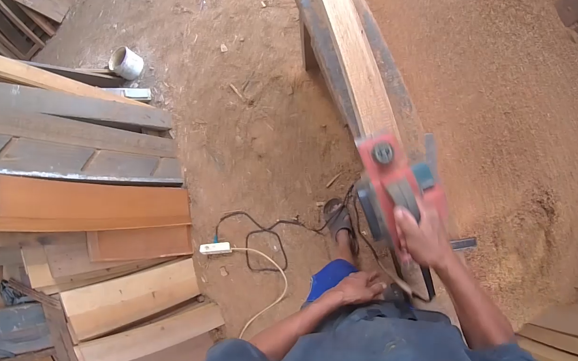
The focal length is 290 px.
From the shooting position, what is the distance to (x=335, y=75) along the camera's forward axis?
70.2 centimetres

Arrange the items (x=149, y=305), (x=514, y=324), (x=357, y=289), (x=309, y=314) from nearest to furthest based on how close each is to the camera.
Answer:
1. (x=309, y=314)
2. (x=357, y=289)
3. (x=514, y=324)
4. (x=149, y=305)

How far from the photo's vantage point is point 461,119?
85.0 cm

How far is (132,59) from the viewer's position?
1519mm

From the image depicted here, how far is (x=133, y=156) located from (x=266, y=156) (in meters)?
0.66

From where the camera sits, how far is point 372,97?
578 mm

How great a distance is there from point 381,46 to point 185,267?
52.22 inches

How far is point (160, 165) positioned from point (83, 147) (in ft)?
1.55

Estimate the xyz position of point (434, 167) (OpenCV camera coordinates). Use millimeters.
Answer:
(369, -27, 676)

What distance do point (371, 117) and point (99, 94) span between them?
129.2 cm

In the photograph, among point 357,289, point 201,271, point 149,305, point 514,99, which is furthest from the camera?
point 201,271

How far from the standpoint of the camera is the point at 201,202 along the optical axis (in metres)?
1.48

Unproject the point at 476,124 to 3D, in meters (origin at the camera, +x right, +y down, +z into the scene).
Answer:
(0.621, -0.173, 0.810)

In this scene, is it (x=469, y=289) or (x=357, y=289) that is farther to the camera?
(x=357, y=289)

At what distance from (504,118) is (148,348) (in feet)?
5.12

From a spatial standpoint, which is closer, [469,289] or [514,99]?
[469,289]

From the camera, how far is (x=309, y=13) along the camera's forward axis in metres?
0.72

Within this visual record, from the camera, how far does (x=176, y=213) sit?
1.43 m

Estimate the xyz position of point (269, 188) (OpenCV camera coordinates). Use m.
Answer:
(-0.097, 0.042, 1.450)

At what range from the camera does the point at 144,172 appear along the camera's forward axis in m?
1.27

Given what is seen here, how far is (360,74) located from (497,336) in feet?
1.88

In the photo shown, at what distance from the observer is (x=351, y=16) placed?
0.58 metres

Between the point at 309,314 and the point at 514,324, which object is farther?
the point at 514,324
